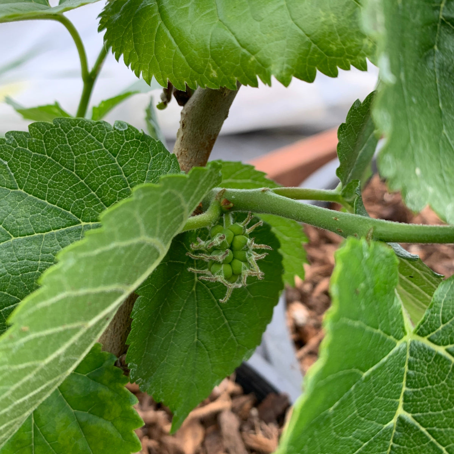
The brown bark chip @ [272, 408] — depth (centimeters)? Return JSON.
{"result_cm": 30.7}
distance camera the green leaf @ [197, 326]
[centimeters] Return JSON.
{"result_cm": 20.7}
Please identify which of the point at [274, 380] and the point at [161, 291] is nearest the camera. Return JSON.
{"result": "point at [161, 291]"}
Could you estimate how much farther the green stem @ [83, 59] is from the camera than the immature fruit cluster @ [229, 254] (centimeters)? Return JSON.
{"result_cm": 6.1}
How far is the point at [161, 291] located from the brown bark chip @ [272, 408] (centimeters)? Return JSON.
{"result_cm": 13.1}
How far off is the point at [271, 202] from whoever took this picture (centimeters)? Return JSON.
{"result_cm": 18.1}
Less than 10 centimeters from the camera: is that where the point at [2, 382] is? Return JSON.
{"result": false}
